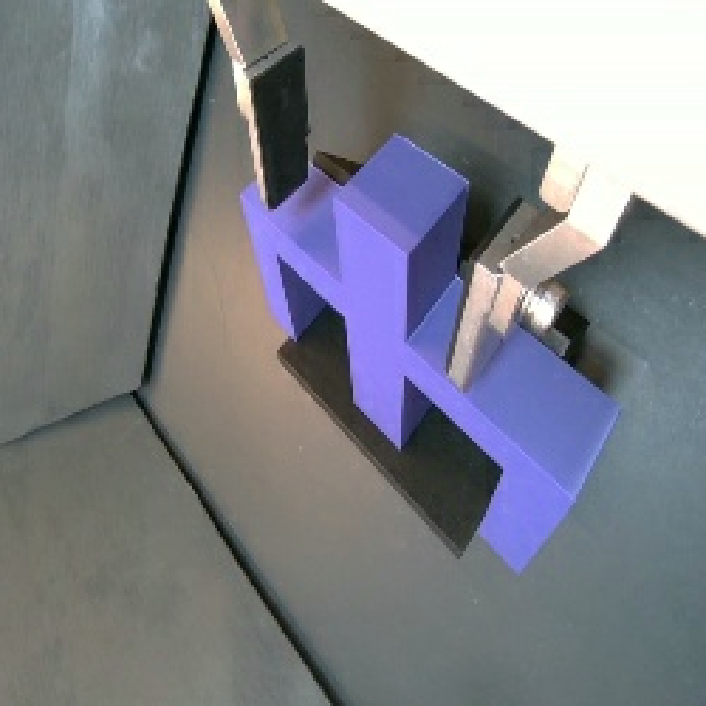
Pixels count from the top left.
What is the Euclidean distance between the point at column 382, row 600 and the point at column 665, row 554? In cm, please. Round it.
14 cm

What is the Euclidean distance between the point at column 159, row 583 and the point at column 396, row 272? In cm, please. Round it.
29 cm

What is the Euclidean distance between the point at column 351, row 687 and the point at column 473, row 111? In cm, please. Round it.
26 cm

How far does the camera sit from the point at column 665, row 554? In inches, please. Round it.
7 in

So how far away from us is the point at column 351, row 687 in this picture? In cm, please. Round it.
28 cm

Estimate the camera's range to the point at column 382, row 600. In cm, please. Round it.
26 cm

